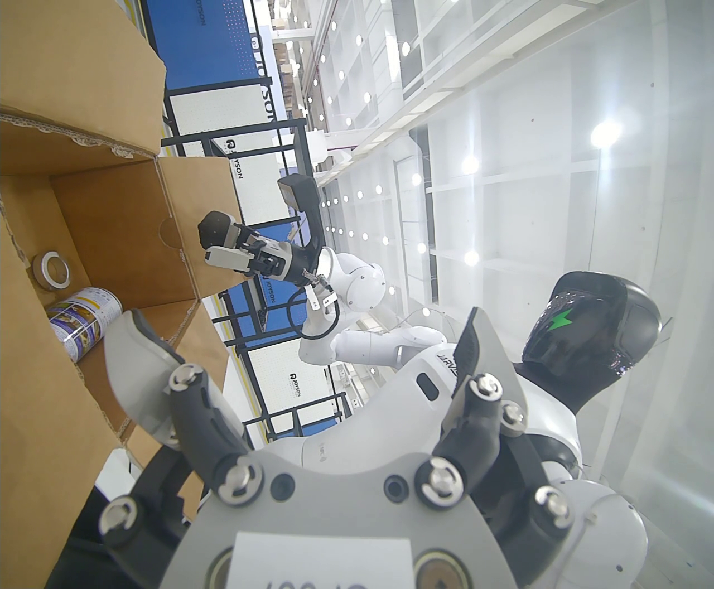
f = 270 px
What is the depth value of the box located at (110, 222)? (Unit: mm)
382 mm

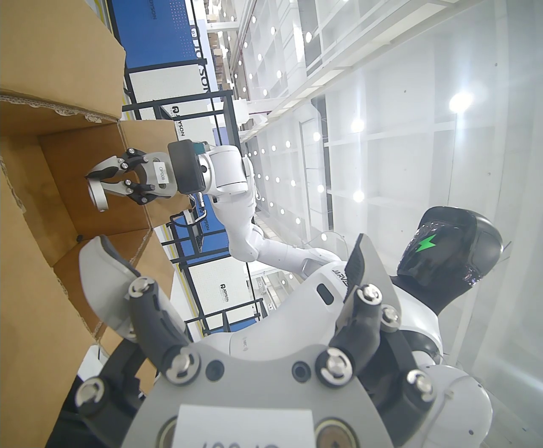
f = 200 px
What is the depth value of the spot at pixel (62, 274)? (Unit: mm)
303 mm

